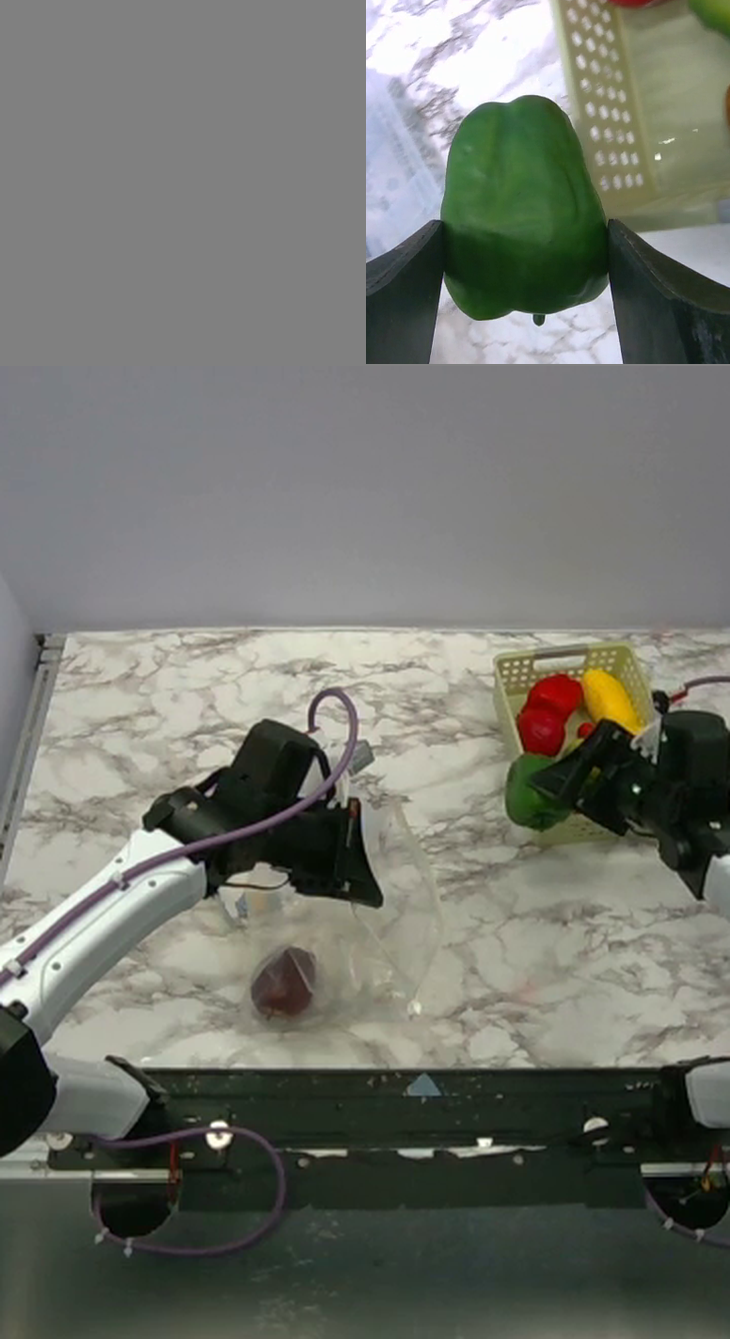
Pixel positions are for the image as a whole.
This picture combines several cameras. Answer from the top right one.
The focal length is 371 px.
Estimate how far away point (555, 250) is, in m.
0.129
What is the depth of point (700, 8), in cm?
19.0
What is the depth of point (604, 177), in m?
0.206
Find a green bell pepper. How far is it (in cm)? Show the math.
Position in the image: (524, 207)
Endpoints: (516, 98), (529, 312)
Size in pixels = sqrt((529 - 516)^2 + (312 - 98)^2) = 214 px
Physical size ≈ 8.3 cm
Distance from the camera = focal length * physical size / size in pixels = 371 * 8.3 / 214 = 14.4 cm
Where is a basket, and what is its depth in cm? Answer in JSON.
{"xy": [603, 112], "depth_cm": 22.1}
